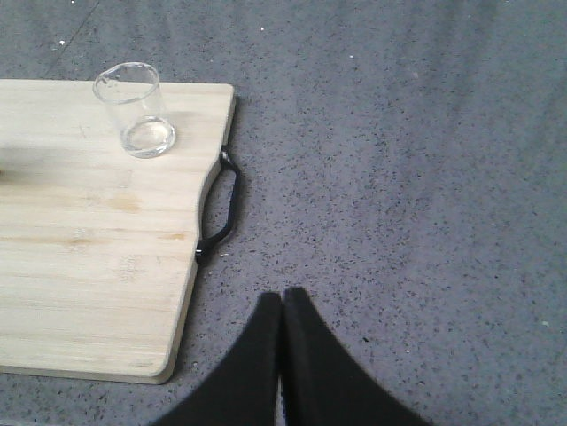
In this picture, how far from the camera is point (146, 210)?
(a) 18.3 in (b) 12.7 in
b
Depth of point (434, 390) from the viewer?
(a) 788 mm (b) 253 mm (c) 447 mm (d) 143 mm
b
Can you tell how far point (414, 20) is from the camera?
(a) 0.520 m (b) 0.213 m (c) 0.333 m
a
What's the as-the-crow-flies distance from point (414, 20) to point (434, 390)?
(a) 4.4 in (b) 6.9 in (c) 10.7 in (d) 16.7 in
d
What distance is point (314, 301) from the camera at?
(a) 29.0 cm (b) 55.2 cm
a
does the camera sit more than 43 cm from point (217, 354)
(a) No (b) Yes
a
